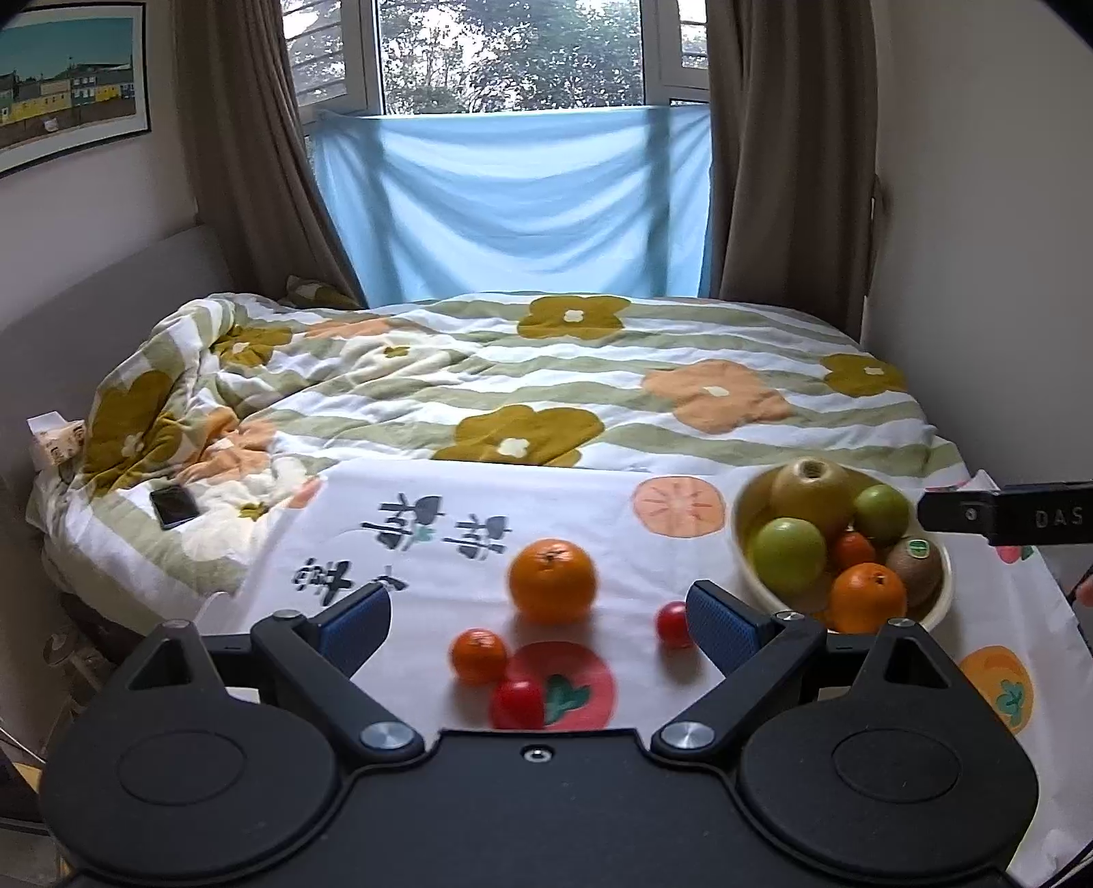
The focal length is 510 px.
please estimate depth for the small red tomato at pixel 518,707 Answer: 273 mm
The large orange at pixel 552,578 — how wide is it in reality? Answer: 57 mm
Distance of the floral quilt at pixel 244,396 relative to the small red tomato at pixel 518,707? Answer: 1037 mm
